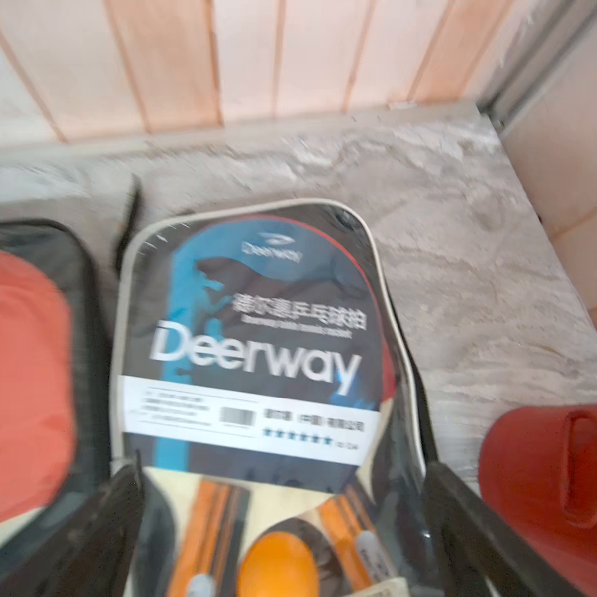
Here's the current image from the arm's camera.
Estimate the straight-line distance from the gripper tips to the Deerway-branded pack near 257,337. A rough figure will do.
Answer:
The Euclidean distance from the gripper fingertips to the Deerway-branded pack near 257,337 is 10 centimeters.
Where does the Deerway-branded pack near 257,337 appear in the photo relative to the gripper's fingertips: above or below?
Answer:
In the photo, the Deerway-branded pack near 257,337 is above the gripper's fingertips.
